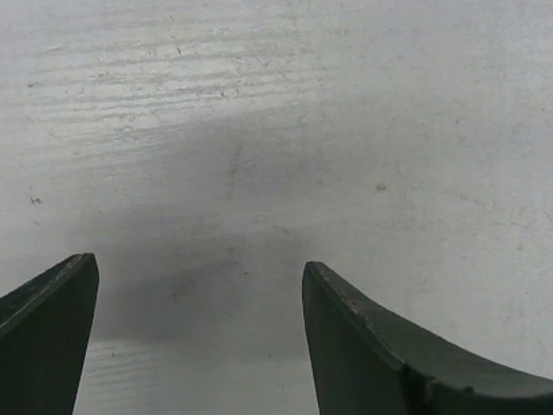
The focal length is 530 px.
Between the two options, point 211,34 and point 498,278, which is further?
point 498,278

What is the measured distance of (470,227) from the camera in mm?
180

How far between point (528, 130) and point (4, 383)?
166 millimetres

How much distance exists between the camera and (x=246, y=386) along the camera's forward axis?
177 mm

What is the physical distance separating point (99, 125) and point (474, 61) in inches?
4.68

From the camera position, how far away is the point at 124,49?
0.158 m

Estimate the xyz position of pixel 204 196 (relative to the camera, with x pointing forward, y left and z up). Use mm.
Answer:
(167, 23, 3)

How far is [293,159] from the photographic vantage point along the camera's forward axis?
169 millimetres

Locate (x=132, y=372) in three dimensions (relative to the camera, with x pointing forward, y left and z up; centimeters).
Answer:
(17.1, 4.8, -5.5)

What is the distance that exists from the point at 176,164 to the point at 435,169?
0.083 m

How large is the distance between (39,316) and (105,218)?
67 mm

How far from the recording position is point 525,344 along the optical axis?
188mm

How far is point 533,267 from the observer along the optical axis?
18.5 centimetres

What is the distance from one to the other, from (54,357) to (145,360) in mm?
66

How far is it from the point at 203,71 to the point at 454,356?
0.113 metres

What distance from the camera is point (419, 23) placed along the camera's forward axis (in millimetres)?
169

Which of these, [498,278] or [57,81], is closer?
[57,81]

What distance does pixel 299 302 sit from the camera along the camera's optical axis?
175 millimetres

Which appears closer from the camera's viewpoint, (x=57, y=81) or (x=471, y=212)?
(x=57, y=81)

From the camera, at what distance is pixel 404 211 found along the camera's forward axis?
17.6 centimetres

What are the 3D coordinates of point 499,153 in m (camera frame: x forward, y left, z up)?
(0.178, -0.071, 0.017)
